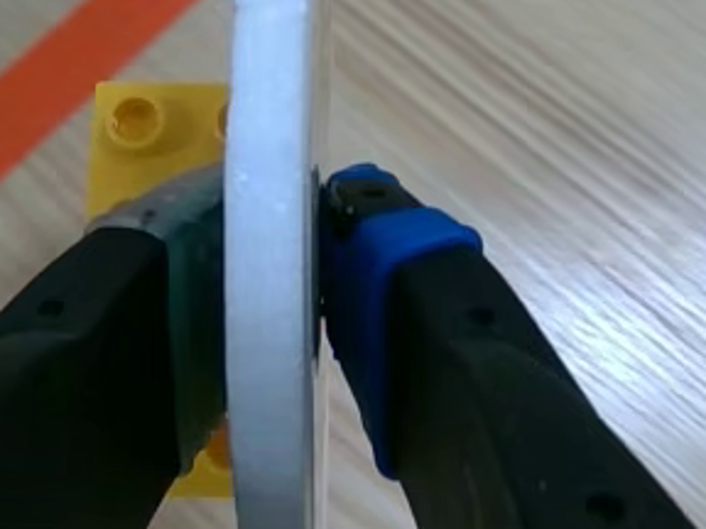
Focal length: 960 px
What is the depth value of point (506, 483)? 2.7 inches
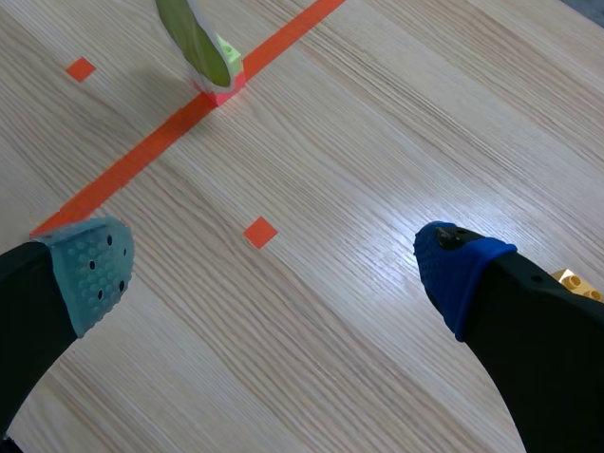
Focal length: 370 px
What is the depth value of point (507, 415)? 10.5 inches
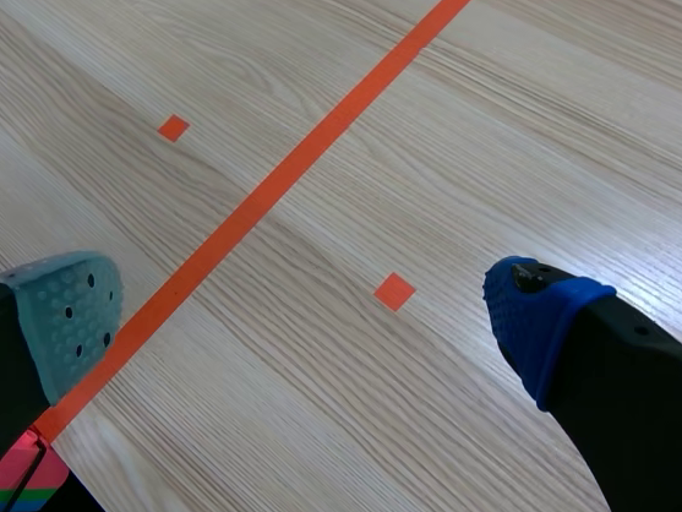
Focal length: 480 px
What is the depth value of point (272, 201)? 13.7 inches
